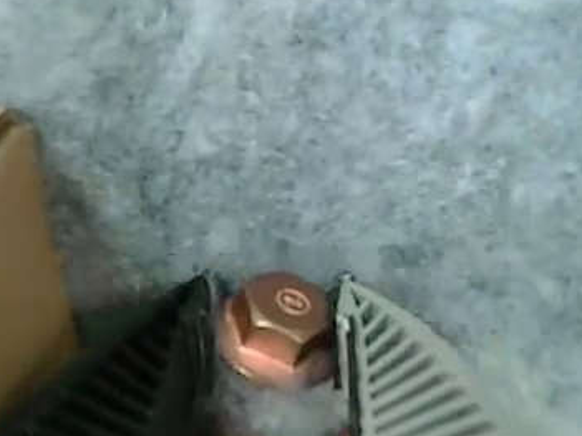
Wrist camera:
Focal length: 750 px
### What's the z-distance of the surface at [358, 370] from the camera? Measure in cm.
10.4 centimeters

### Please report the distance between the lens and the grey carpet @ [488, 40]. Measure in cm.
10.5 centimeters

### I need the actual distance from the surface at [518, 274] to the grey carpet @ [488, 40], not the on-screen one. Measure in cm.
4.1 centimeters

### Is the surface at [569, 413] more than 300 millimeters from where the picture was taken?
No

